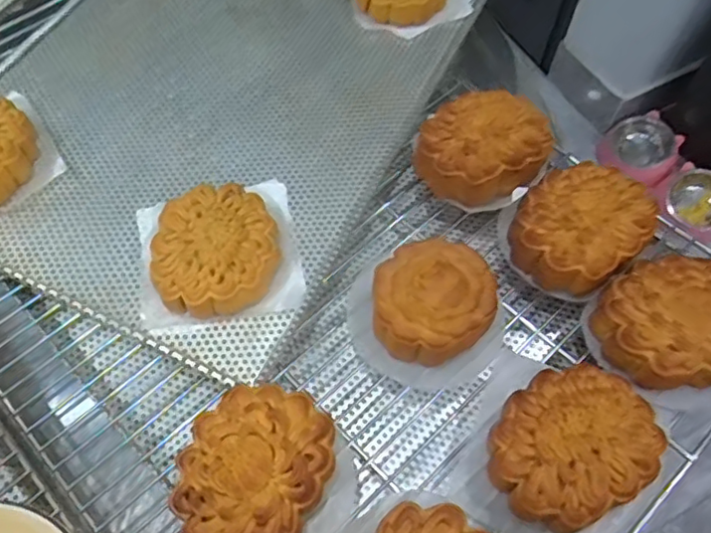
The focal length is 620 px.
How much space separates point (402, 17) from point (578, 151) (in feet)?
4.039

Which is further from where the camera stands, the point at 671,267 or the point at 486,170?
the point at 486,170

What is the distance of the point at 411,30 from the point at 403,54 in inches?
1.03

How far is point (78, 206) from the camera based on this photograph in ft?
1.401

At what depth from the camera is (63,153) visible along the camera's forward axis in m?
0.448

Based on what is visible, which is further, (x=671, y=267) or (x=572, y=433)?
(x=671, y=267)

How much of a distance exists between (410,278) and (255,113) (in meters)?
0.204

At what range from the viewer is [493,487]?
1.089ft

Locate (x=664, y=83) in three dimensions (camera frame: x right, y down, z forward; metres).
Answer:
(0.614, -0.365, 1.255)

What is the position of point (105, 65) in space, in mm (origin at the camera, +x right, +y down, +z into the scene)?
(-203, -164, 497)

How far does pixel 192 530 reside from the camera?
29.4cm

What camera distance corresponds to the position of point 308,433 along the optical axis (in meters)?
0.313

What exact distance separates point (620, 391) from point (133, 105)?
39.7cm

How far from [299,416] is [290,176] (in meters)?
0.190

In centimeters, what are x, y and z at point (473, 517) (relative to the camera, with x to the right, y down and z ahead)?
(6.2, 13.1, 32.4)

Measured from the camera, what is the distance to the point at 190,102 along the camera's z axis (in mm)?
482

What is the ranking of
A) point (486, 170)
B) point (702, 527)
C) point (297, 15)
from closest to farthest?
point (486, 170)
point (297, 15)
point (702, 527)

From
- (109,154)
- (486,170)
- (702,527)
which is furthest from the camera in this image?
(702,527)

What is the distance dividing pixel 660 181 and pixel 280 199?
120.9 centimetres

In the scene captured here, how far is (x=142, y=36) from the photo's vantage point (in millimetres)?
515

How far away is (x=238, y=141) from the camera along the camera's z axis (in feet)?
1.517

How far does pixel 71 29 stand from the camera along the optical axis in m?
0.506
